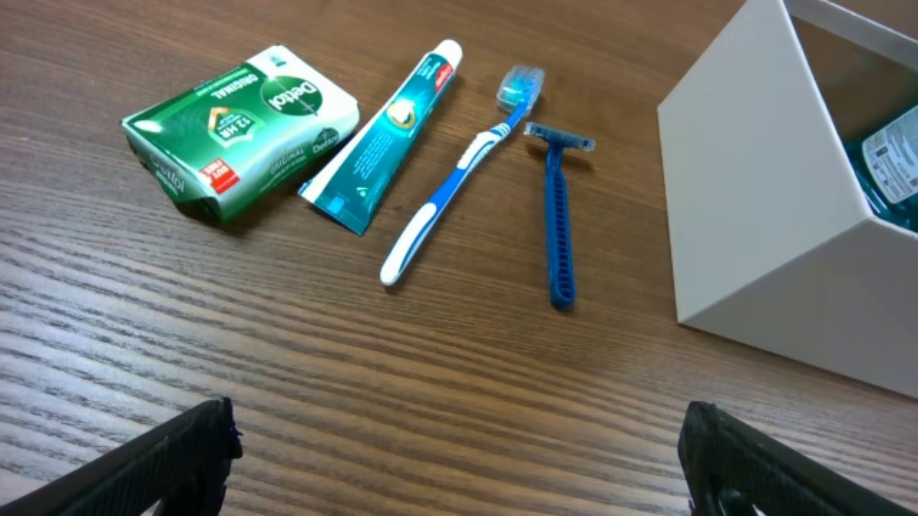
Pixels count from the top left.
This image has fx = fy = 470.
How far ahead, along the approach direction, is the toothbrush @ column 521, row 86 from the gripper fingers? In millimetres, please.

245 mm

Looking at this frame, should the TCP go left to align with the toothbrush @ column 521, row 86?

no

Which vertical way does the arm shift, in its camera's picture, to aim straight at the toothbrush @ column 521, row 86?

up

